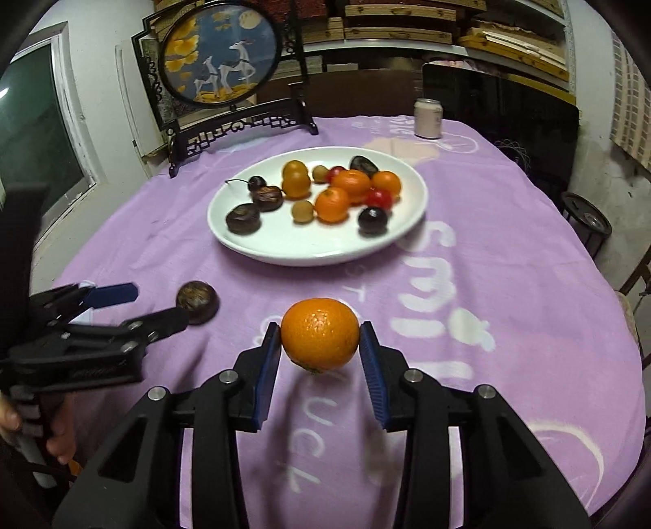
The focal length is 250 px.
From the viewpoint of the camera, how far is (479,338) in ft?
0.501

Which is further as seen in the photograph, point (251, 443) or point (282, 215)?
point (282, 215)

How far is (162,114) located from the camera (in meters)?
0.462

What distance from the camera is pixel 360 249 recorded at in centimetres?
19.0

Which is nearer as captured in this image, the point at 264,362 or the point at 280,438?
the point at 264,362

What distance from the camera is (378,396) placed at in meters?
0.074

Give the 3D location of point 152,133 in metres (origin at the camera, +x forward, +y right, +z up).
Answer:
(1.142, -1.074, 0.832)

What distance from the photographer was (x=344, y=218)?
26.9 centimetres

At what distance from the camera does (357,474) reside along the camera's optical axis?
105 millimetres

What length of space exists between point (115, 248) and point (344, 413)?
1.355 feet

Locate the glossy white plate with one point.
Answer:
[317,254]

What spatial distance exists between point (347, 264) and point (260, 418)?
177mm

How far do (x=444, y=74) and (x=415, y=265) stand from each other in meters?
1.136

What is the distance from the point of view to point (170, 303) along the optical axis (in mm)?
214

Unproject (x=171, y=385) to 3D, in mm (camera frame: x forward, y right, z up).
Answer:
(155, -120, -95)

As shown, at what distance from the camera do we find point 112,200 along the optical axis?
39.03 inches

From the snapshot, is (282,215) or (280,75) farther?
(280,75)

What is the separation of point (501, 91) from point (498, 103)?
0.144 m
